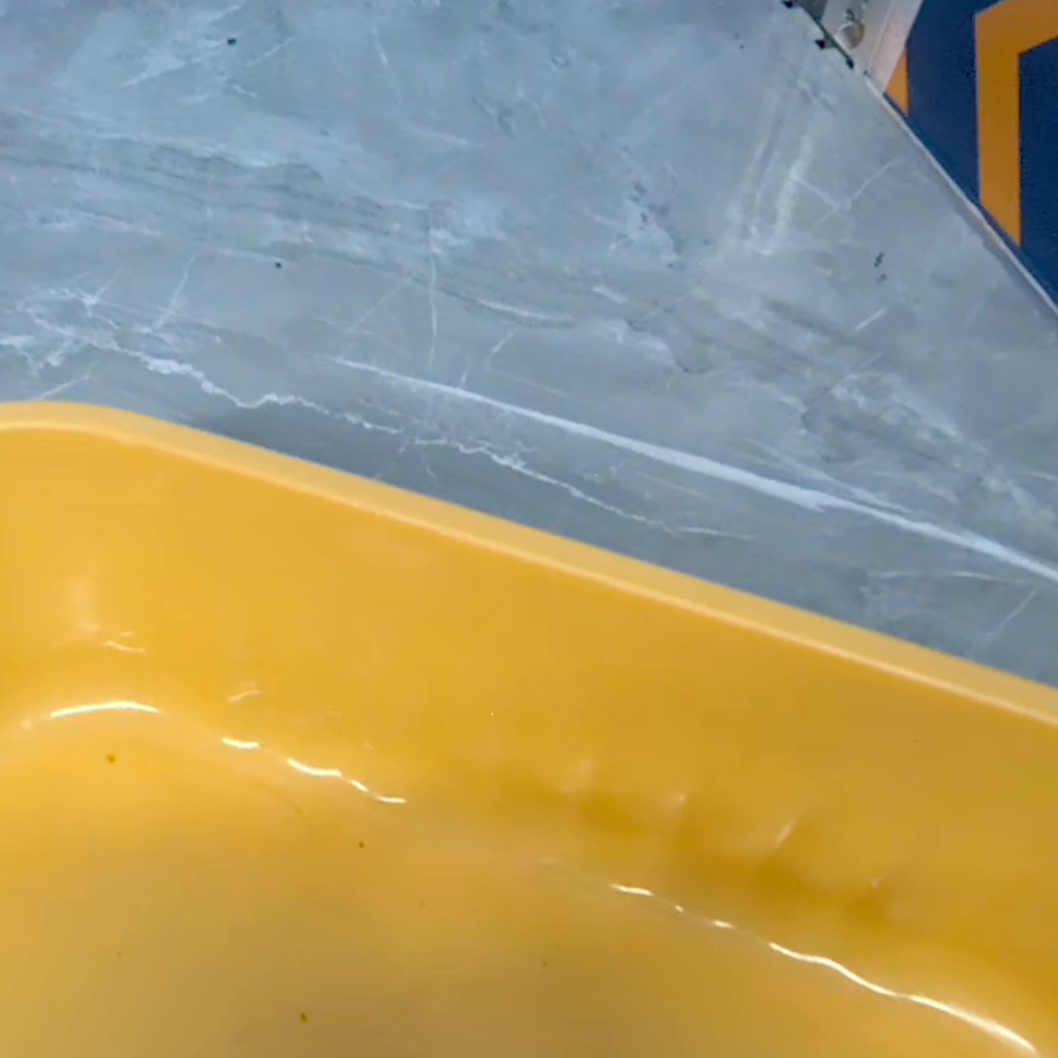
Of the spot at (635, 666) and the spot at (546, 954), the spot at (635, 666) is higher.
